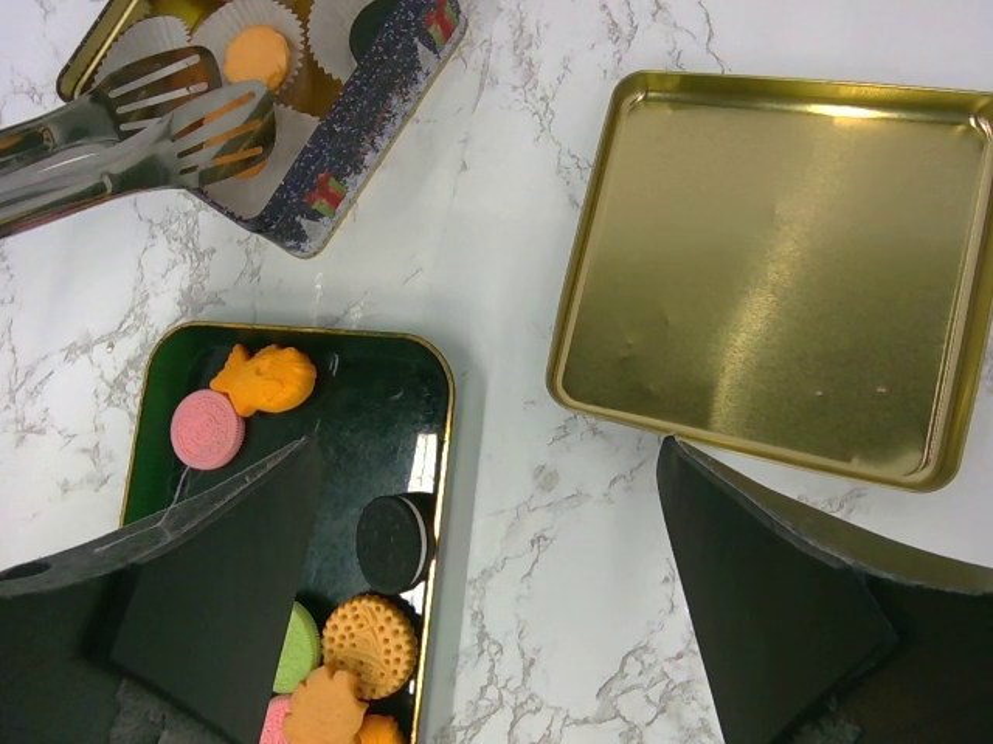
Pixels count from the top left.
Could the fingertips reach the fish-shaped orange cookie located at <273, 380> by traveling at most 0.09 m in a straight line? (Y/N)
N

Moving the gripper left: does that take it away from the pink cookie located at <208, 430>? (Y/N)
N

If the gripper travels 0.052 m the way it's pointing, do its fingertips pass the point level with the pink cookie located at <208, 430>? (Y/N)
N

